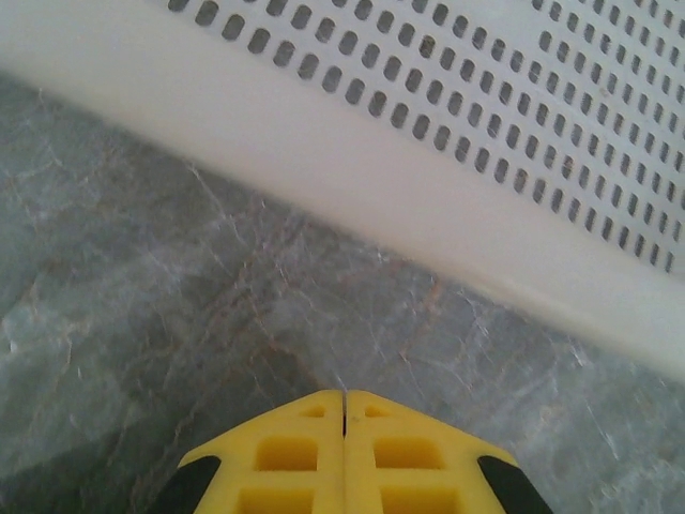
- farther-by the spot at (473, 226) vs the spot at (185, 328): 2.8 centimeters
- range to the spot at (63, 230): 13.2 centimeters
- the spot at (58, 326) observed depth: 13.0 centimeters
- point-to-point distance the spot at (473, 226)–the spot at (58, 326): 15.0 centimeters
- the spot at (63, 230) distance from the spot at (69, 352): 3.9 centimeters
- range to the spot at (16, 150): 13.0 centimeters
